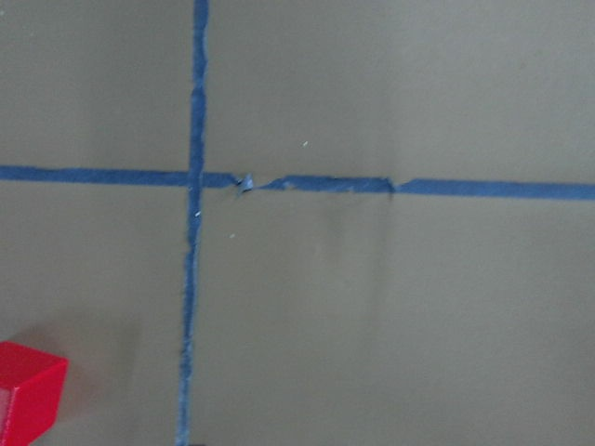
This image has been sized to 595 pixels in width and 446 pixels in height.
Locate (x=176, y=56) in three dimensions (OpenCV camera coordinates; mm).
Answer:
(-83, -112, 291)

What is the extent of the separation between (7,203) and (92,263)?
0.243ft

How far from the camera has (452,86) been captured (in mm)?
281

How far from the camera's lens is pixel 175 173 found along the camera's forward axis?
293 mm

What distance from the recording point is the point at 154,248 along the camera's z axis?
0.972 feet

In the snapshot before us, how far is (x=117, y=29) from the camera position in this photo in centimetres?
29.3

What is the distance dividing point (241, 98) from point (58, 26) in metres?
0.138

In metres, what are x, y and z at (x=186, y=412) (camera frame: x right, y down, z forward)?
(-0.078, 0.132, 0.297)

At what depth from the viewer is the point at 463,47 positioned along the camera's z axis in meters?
0.281

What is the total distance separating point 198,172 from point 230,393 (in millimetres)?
153

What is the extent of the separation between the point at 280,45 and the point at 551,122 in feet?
0.605

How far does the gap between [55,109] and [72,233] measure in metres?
0.087

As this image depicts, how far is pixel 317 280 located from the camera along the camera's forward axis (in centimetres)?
29.0

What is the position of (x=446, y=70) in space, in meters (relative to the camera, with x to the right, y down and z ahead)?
(0.097, -0.099, 0.281)

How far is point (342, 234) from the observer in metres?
0.288

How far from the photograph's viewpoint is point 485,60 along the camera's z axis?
0.918 feet

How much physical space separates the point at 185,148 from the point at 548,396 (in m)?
0.293

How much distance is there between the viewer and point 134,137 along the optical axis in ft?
0.966
